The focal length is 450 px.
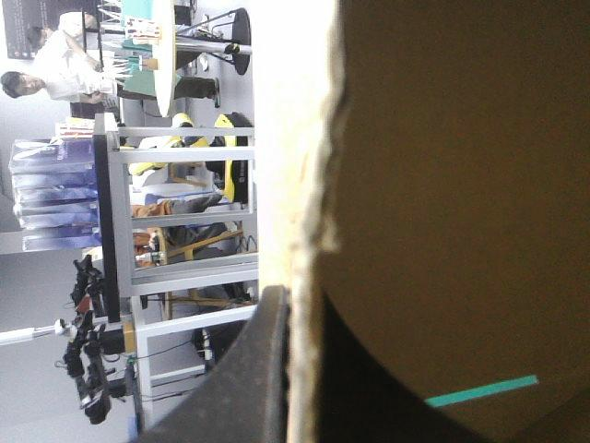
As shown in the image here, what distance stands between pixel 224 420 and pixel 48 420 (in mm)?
3443

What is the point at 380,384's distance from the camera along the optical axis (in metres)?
0.073

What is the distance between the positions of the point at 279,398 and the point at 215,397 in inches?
0.41

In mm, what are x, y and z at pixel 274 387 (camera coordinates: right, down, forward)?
(-3, 30, 73)

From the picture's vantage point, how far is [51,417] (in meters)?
2.872

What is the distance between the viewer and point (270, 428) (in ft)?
0.199

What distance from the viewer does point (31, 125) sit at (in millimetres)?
4280

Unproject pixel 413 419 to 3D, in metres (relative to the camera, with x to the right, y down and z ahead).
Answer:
(0.017, 0.030, 0.062)

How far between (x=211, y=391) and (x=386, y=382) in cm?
2.8

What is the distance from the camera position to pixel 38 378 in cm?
306.9

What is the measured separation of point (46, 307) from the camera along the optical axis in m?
3.748

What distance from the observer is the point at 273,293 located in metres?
0.109

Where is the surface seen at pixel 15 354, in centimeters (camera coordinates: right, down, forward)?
(-192.3, 108.8, 321.0)

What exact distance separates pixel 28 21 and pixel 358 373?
4.548 meters

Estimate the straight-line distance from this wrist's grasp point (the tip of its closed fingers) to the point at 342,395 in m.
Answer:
0.051

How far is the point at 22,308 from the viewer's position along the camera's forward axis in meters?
3.747

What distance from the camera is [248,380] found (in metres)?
0.075
